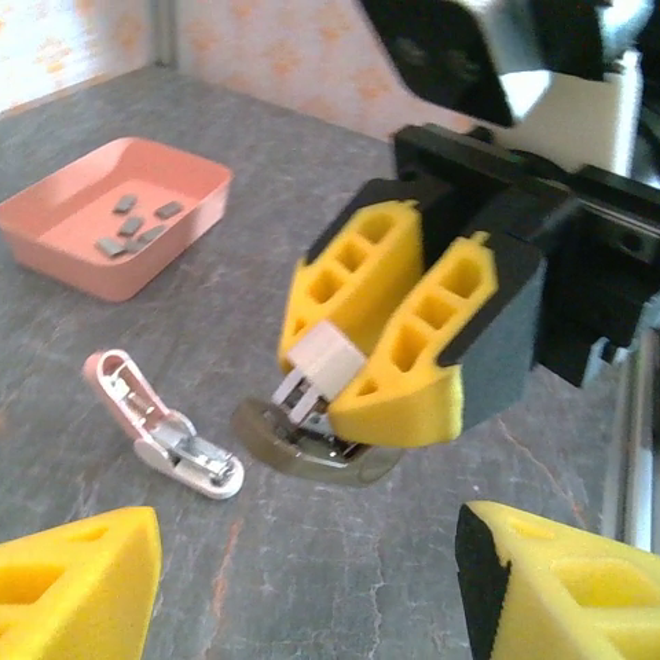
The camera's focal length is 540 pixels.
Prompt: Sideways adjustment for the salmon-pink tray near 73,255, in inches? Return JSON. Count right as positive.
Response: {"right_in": -6.8}

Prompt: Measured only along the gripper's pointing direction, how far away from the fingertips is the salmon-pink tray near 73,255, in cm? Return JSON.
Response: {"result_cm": 31.1}

